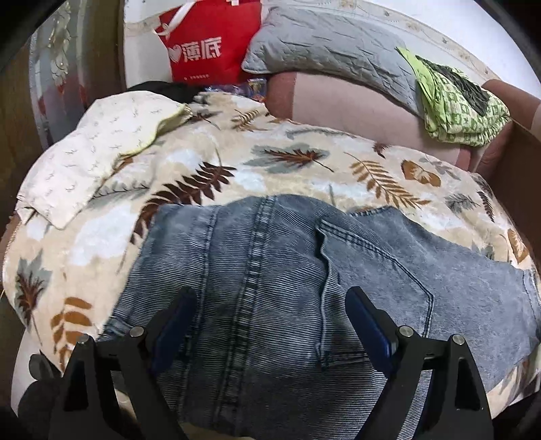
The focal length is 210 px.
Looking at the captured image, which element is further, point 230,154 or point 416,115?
point 416,115

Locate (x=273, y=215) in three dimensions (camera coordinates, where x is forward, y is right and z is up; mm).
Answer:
(154, 3, 13)

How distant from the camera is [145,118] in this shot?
34.4 centimetres

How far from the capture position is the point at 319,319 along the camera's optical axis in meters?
0.108

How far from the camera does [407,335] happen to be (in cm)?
6.3

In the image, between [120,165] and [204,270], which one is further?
[120,165]

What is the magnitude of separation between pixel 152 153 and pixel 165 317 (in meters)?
0.352

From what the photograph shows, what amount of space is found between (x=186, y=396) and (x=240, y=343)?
0.045 metres

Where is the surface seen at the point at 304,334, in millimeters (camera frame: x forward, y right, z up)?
(104, 19, -56)

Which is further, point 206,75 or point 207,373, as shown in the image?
point 206,75

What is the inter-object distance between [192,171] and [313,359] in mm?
245

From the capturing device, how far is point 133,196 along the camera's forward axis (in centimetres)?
22.3

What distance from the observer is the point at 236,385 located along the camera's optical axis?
0.279 feet

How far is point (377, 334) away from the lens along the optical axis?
7.0cm

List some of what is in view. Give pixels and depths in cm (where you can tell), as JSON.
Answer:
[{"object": "leaf-print blanket", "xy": [277, 162], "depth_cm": 31.3}, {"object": "jeans", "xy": [304, 288], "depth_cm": 12.1}, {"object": "grey quilted pillow", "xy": [331, 44]}, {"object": "pink cushion", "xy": [355, 105], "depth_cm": 49.1}, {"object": "green patterned cloth", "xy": [460, 105]}]

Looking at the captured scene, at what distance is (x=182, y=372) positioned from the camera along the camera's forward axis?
86mm

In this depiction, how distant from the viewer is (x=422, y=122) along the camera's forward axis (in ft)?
1.466
